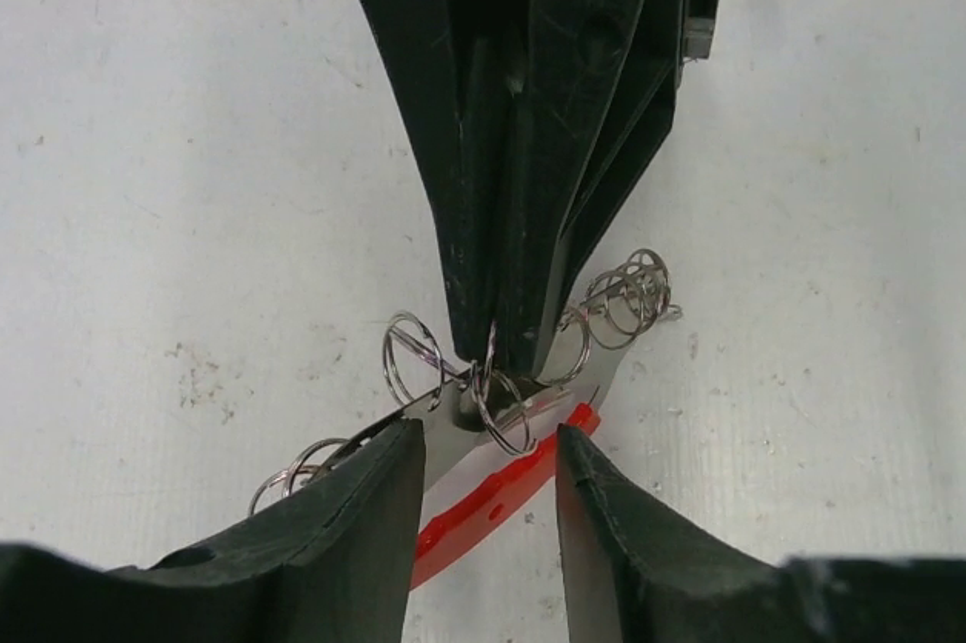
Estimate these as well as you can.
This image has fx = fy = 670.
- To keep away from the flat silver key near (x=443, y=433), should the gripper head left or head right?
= right
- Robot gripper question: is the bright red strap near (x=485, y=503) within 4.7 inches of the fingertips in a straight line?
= yes
